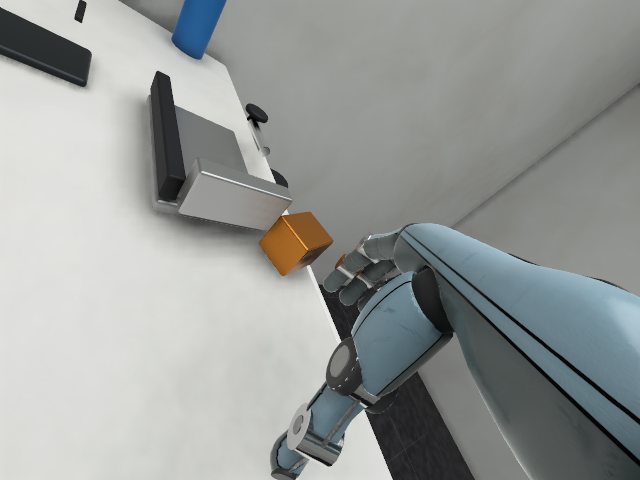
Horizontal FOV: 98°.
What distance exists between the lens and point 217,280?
256 mm

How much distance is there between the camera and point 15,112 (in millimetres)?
237

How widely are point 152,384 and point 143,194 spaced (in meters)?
0.173

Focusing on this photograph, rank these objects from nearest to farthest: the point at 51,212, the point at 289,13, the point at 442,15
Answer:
the point at 51,212
the point at 289,13
the point at 442,15

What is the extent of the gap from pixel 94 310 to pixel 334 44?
81.0 centimetres

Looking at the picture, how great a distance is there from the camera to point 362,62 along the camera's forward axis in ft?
2.634

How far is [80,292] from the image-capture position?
0.600 ft

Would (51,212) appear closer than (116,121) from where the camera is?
Yes

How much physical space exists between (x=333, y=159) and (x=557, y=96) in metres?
1.075

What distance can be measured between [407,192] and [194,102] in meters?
1.157

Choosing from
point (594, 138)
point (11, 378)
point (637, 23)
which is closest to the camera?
point (11, 378)

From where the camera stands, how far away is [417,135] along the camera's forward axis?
1117mm

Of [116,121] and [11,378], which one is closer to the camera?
[11,378]

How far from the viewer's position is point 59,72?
0.289 m

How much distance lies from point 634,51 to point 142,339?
1976 millimetres

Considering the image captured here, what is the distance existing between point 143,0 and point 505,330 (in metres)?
0.789

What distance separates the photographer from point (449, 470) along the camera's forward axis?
155.7 cm

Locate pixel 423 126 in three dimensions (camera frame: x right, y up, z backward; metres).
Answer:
(0.402, 0.441, -1.090)

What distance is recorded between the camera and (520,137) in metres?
1.392

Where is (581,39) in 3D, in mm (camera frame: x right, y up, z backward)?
(965, 740, -1035)

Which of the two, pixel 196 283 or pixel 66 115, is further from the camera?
pixel 66 115

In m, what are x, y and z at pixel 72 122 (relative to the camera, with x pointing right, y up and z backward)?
(-0.236, 0.112, -0.268)

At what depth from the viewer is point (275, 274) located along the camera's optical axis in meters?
0.310
